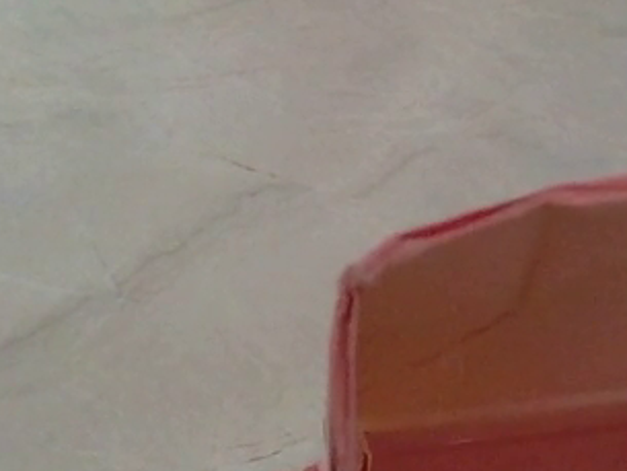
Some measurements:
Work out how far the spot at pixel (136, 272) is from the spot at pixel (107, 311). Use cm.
~1.7cm
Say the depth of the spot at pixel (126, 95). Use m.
~0.319m
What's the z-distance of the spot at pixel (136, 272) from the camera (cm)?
~25.2cm
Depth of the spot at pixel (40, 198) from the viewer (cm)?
~27.7cm
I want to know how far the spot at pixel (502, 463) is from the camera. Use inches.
~6.7in
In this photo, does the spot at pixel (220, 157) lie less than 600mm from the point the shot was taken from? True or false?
True
